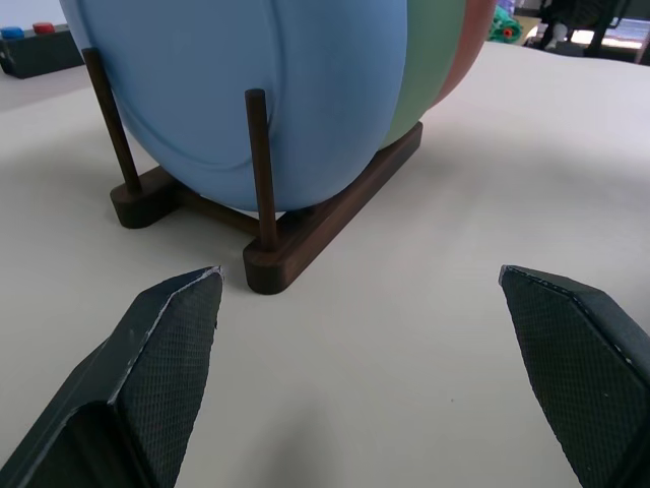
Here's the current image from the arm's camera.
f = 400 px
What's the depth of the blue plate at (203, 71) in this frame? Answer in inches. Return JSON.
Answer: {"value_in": 6.7}
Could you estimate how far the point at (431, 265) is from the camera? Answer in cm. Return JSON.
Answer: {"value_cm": 23.5}
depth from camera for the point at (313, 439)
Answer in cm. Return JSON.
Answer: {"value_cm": 14.8}
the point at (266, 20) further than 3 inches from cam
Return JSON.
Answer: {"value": true}
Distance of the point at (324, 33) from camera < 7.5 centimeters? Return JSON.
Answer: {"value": false}
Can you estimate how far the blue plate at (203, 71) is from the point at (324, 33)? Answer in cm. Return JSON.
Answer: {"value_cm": 6.1}
